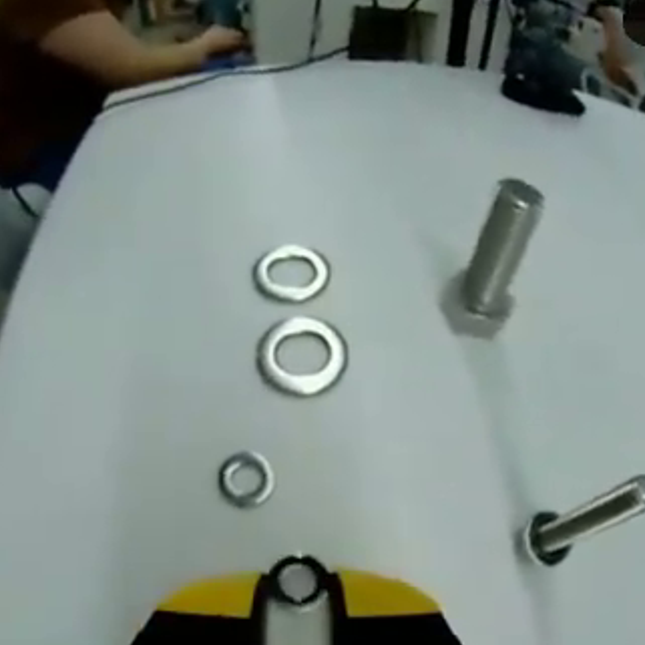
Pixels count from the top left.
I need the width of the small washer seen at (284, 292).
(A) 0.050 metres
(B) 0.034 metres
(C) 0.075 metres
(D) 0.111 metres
B
